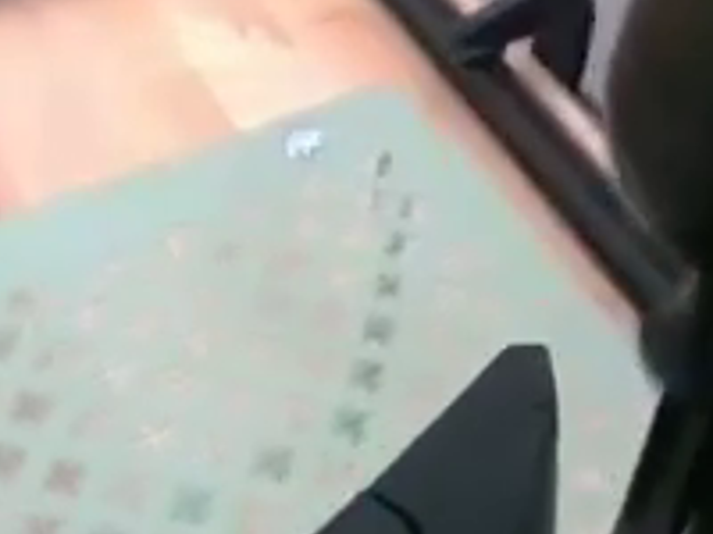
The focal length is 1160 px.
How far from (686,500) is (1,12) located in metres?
0.49

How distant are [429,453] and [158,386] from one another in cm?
14.9

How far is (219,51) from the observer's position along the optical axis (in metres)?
0.52

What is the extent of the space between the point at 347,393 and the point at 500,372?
0.13 m

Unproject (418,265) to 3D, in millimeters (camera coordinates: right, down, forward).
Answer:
(14, -1, 245)

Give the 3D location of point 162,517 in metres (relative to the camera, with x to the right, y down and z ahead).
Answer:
(-0.032, 0.043, 0.207)

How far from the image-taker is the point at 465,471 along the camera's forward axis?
78 mm

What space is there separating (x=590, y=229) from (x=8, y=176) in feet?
0.74

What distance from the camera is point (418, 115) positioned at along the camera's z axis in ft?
0.90

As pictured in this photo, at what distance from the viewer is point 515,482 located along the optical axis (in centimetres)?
7.6

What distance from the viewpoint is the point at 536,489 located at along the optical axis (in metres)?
0.08

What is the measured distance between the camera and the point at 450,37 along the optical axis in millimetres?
499

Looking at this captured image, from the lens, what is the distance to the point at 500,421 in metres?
0.09

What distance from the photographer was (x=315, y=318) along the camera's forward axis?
0.24m

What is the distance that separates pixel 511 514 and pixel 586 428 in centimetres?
15.3

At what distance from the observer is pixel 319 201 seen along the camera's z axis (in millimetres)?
256

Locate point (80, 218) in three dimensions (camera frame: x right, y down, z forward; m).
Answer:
(-0.056, -0.010, 0.250)
